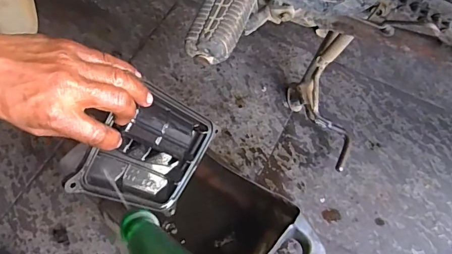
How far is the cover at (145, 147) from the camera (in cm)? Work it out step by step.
Endpoints: (149, 82), (90, 195)
True span ≈ 14.1 cm
Span in the image = sqrt((149 - 90)^2 + (195 - 82)^2) = 127 px
Focal length ≈ 390 px
Depth = focal length * true span / span in the image = 390 * 14.1 / 127 = 43.3 cm
